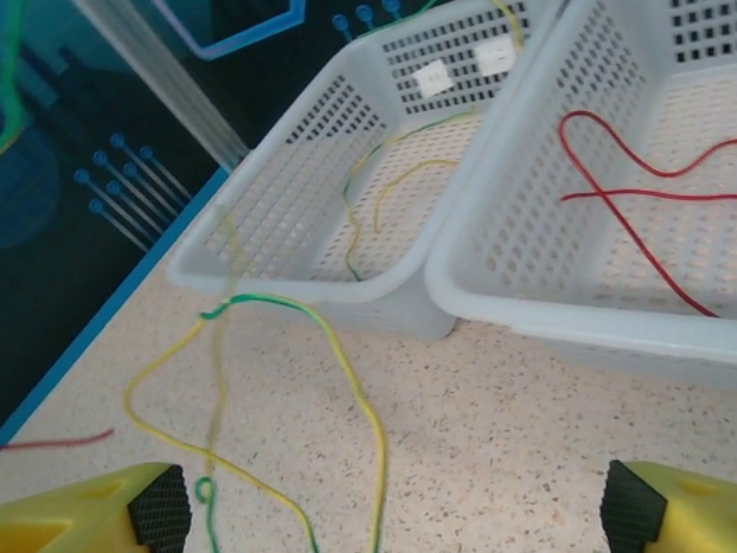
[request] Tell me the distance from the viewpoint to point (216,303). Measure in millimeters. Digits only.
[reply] 595
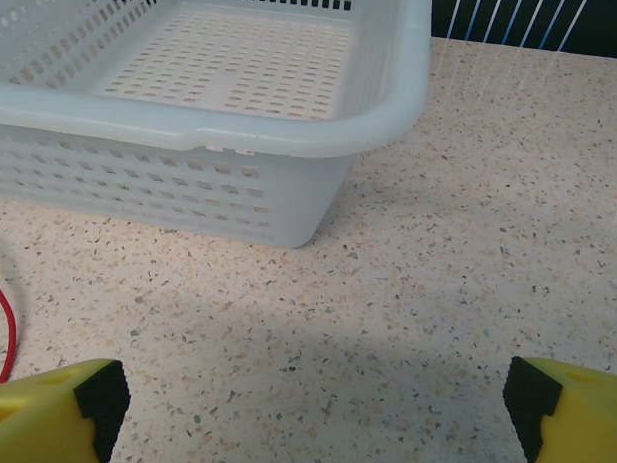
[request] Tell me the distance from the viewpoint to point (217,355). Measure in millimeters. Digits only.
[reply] 174
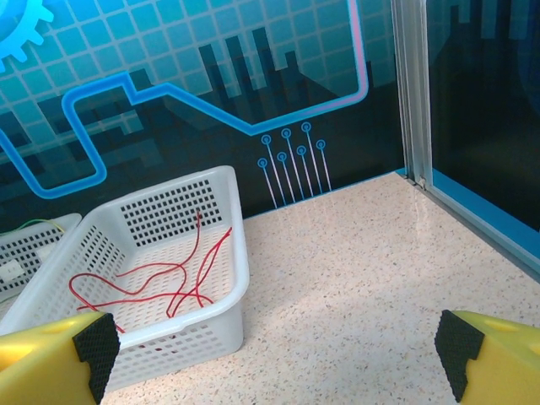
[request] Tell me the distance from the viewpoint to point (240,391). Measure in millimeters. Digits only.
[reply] 326
